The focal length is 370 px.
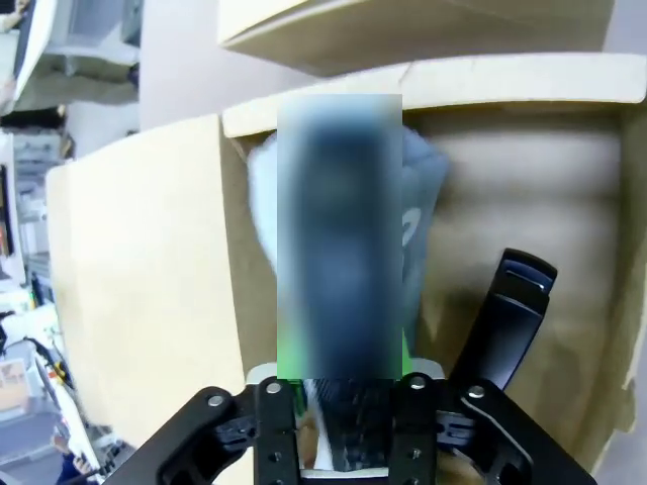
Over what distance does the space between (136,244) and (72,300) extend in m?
0.121

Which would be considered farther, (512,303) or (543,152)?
(543,152)

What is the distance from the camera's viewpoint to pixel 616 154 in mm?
139

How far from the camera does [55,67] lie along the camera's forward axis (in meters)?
0.973

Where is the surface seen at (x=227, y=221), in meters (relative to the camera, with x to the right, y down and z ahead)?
(-0.048, -0.014, 0.179)

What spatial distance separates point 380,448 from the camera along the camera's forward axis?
0.103 meters

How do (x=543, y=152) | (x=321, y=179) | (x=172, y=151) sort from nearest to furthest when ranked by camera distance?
(x=321, y=179) < (x=543, y=152) < (x=172, y=151)

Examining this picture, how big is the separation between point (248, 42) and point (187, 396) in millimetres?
203

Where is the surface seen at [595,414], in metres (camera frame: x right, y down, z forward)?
(0.142, 0.086, 0.140)

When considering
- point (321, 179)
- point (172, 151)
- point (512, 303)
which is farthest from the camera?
point (172, 151)

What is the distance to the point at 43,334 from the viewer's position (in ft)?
4.262

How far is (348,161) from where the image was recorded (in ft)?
0.337

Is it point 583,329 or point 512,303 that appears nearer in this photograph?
point 512,303

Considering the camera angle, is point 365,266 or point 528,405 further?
point 528,405

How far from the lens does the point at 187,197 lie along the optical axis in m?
0.182

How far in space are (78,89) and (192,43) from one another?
1.328 meters

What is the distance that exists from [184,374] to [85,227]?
0.133m

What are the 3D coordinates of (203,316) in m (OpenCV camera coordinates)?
(-0.065, 0.037, 0.192)

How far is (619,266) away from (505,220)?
68mm

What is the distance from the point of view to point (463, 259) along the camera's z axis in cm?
19.7

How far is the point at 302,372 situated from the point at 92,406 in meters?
0.276

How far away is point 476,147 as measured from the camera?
181 mm

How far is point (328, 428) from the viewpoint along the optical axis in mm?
107
